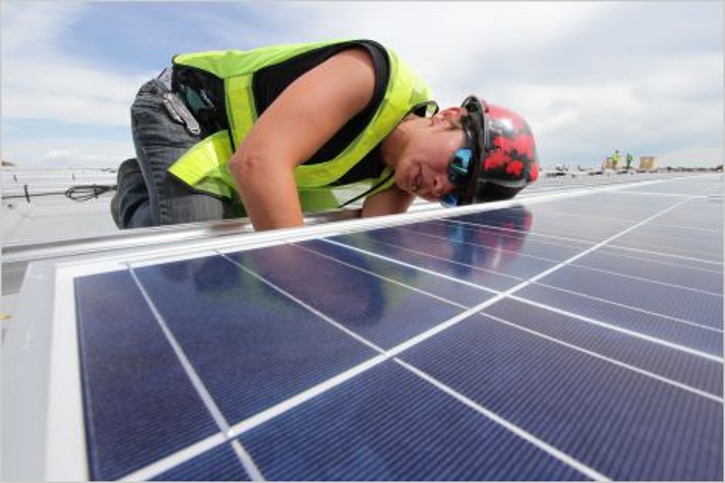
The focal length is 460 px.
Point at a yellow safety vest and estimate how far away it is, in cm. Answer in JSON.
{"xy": [246, 114], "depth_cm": 96.9}
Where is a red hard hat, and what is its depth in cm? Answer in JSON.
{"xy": [497, 153], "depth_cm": 101.1}
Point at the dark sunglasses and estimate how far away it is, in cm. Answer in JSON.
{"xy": [460, 167], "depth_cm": 98.2}
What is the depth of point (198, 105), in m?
1.057
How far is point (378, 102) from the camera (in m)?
0.885
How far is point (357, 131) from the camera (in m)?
0.938
